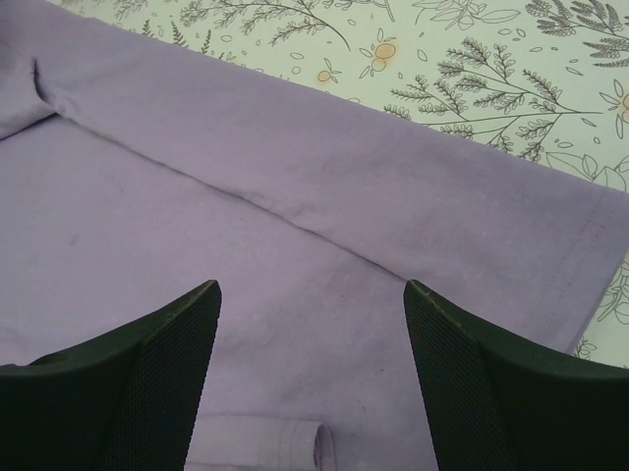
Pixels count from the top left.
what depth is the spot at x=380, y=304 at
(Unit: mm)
213 mm
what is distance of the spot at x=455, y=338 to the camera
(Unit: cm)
9.6 cm
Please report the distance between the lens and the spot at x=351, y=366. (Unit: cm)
21.2 cm
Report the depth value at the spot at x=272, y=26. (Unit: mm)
282 mm
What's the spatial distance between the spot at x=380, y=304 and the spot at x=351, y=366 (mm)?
38 mm
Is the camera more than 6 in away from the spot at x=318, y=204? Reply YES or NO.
YES
